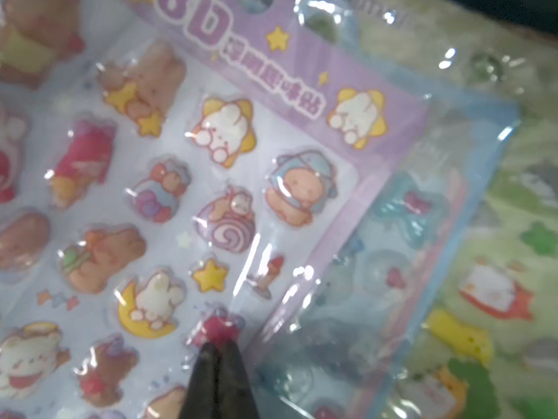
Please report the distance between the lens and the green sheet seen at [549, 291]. 9.9 cm.
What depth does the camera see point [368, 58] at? 9.0 cm.
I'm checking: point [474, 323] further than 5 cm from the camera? Yes.
